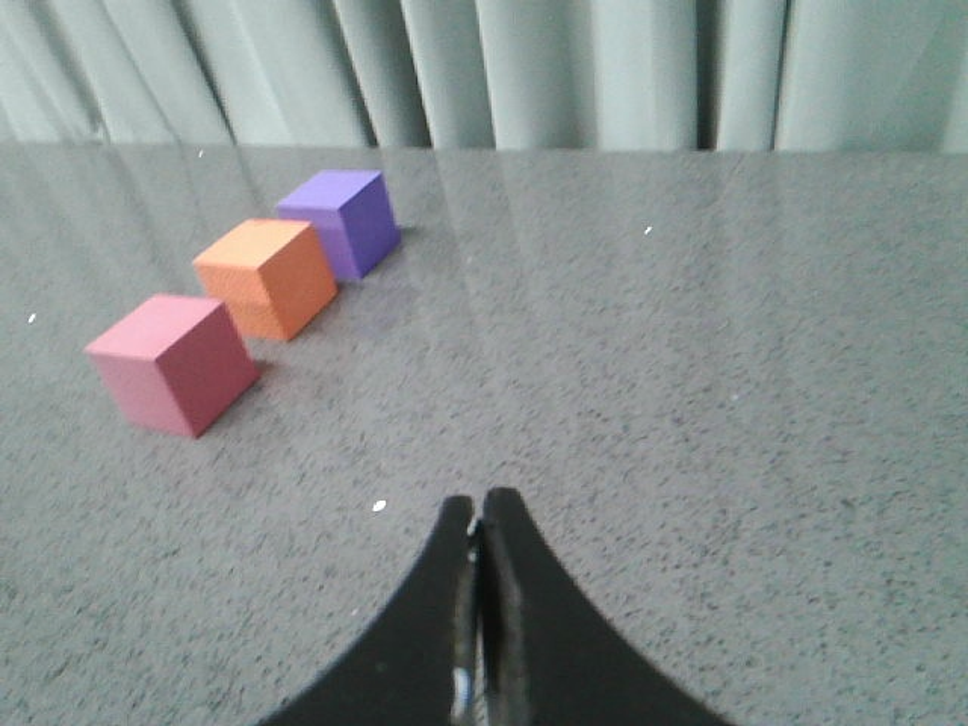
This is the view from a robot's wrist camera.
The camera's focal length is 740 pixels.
width of the pink cube at column 173, row 362: 8.6 centimetres
the pink cube at column 173, row 362 z-depth: 42.3 centimetres
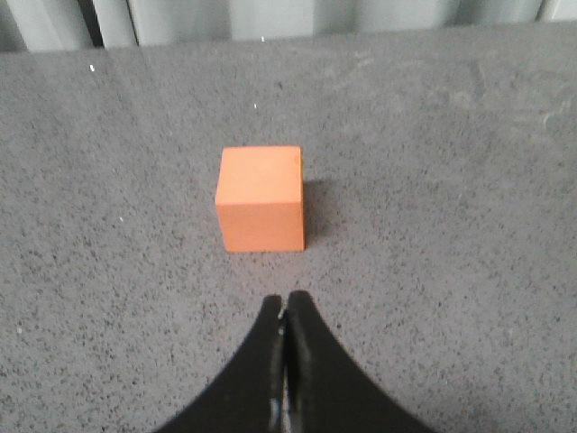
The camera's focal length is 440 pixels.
width of the orange cube: 6.0 centimetres
the orange cube z-depth: 31.2 centimetres
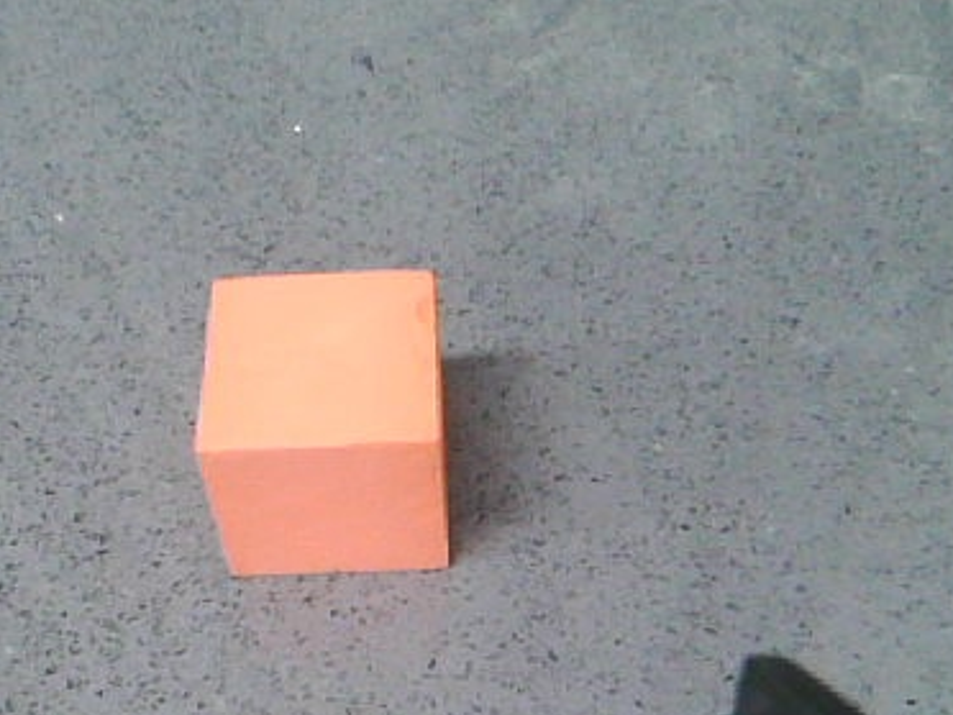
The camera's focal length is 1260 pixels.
the orange cube z-depth: 30.7 centimetres
